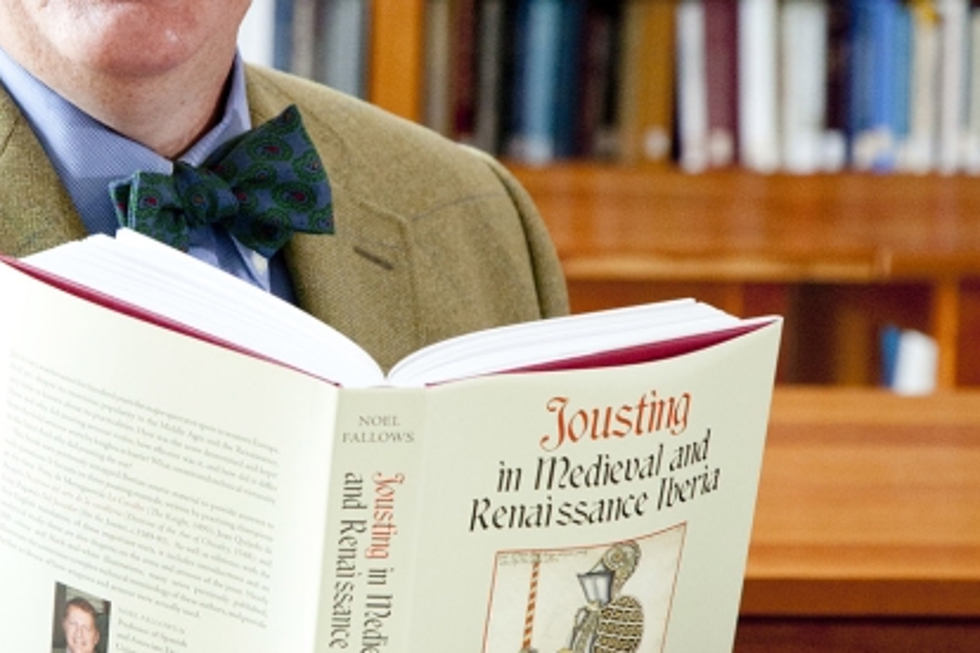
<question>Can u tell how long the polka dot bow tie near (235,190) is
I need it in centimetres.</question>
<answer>11</answer>
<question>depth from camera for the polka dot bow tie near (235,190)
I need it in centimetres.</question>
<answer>149</answer>
